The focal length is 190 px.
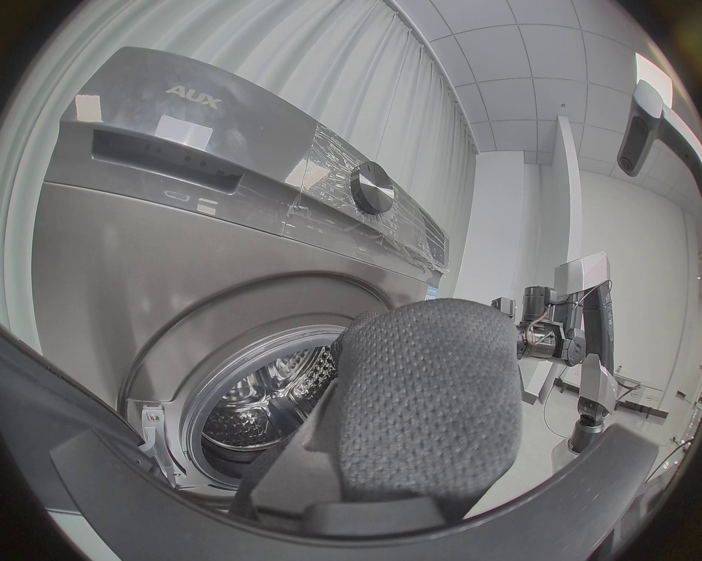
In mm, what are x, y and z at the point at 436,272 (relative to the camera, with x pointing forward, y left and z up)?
(380, -180, 14)

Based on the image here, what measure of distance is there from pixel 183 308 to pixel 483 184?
10.828ft

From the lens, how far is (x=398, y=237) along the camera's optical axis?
0.821 ft

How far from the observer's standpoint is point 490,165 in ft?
7.203

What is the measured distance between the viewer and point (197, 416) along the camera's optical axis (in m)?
0.130

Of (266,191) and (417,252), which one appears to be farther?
(417,252)

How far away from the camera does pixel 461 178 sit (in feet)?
6.199

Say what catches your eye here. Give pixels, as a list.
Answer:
- cloth [430,395]

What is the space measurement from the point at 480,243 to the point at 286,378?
8.847 feet

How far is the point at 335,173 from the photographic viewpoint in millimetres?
171

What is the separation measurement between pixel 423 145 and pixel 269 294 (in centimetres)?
158.4

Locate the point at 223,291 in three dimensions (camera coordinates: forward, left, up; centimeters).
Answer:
(13.4, 10.2, -1.0)

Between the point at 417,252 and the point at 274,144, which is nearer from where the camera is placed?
the point at 274,144

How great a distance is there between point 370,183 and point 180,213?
0.572ft

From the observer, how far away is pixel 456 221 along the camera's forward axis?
193.6 cm

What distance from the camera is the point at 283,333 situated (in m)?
0.188

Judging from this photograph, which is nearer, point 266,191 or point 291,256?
point 266,191

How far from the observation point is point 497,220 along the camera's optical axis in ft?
6.912
